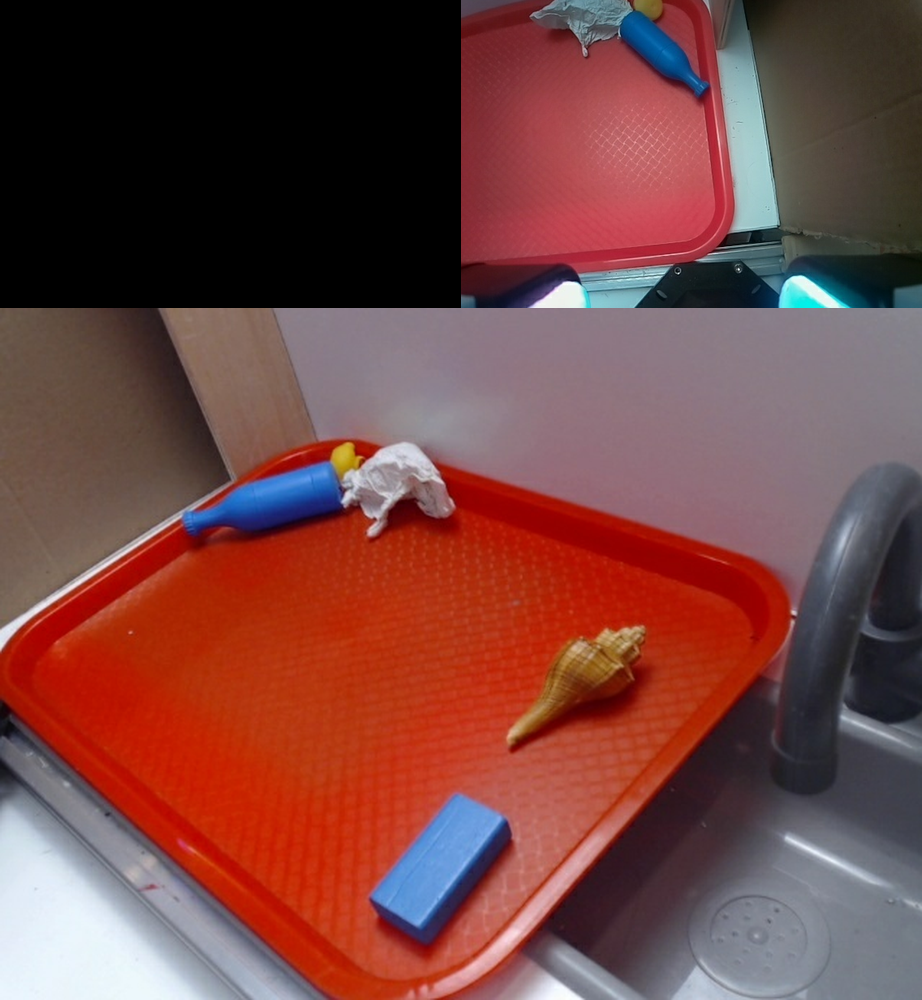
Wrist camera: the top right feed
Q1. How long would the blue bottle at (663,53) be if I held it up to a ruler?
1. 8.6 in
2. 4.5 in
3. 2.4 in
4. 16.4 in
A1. 2.

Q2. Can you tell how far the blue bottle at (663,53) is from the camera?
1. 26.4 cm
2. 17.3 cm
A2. 1.

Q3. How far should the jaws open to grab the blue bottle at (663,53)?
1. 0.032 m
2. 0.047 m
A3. 1.

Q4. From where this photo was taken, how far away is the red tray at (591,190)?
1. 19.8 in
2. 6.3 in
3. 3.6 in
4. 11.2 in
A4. 4.

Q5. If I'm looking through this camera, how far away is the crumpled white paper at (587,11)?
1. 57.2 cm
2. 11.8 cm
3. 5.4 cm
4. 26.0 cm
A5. 4.

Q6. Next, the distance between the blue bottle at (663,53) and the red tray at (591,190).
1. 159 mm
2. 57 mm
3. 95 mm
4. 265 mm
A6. 1.

